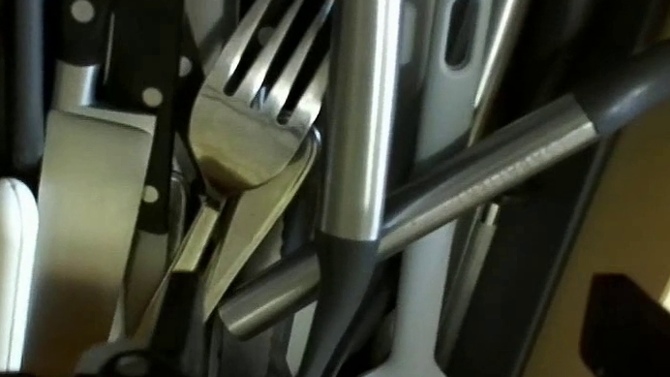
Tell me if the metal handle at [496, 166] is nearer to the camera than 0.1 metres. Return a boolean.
false
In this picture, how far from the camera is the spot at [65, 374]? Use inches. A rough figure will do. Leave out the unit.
12
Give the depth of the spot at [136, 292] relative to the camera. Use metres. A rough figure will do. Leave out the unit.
0.29
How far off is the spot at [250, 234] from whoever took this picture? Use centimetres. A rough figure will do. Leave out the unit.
28
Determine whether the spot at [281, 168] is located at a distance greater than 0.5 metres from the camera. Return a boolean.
false
